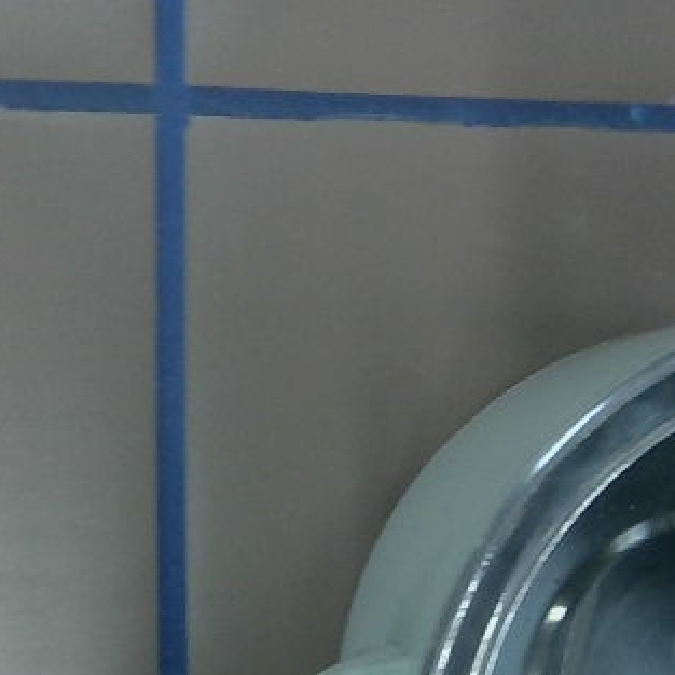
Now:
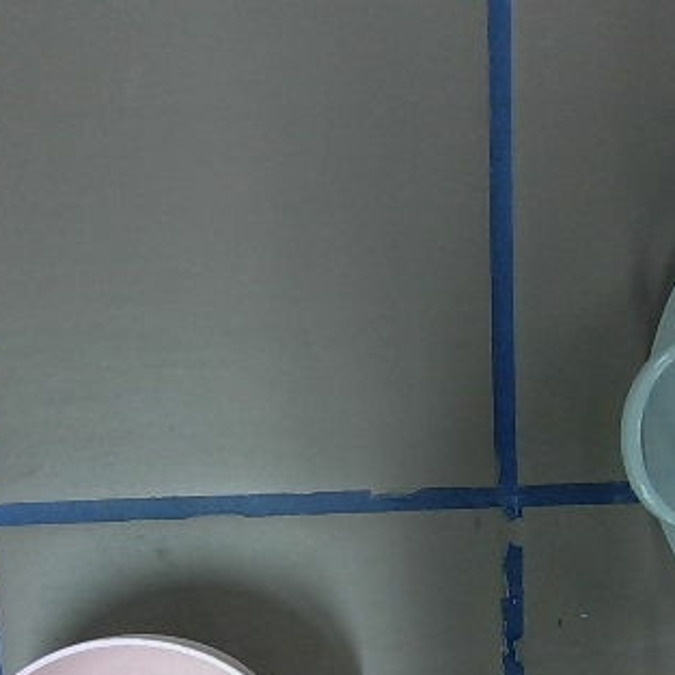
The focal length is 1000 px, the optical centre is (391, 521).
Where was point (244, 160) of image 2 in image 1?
out of view
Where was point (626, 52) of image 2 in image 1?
[323, 249]
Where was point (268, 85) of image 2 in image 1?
out of view
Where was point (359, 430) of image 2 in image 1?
out of view
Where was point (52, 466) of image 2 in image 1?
out of view
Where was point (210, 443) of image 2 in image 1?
out of view
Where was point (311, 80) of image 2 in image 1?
out of view
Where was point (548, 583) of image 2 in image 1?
out of view
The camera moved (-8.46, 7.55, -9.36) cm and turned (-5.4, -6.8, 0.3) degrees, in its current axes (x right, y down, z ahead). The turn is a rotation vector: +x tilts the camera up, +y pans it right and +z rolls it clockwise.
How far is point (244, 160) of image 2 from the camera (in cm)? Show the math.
In image 1: out of view, so can't triangulate
Depth by eye ≈ 43.1 cm
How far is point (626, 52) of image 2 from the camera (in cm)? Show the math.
In image 1: (323, 249)
Lens distortion: small
Corrected for the turn = (323, 249) rotated by (5.4, 6.8, -0.3) degrees = (440, 145)
Disparity in x = 440 - 626 = -186 px
Pixels from centre = 440 - 391 = 49 px
Depth = (focal length * move right - pixels from centre * move ahead) / disparity = (1000 * (-8.46) - 49 * (-9.36)) / (-186) = (-8460 - (-458.64)) / (-186) = -8001.36 / (-186) = 43.0 cm
